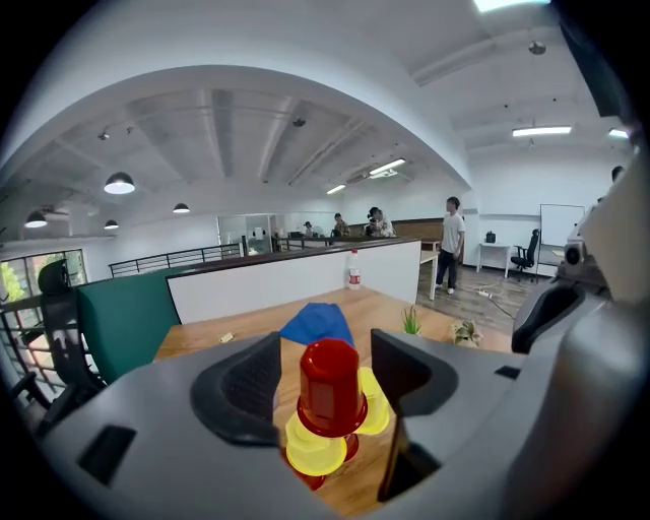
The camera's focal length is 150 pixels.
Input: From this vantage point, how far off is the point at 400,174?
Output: ~3.952 m
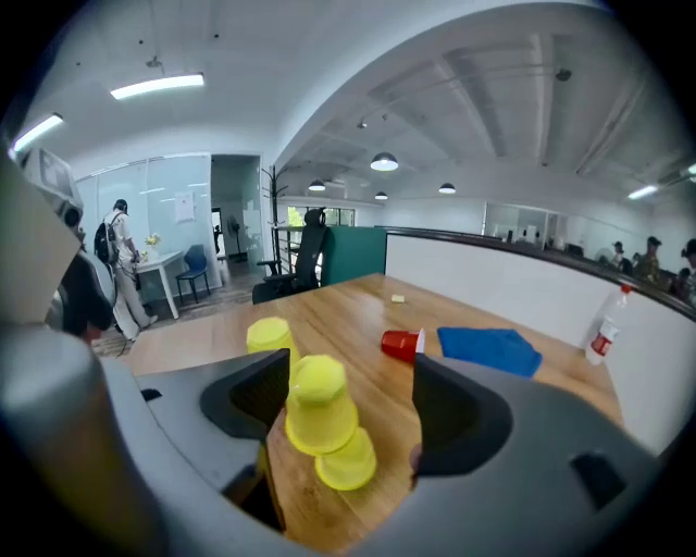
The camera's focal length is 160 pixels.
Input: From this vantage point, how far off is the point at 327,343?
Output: ~0.360 m
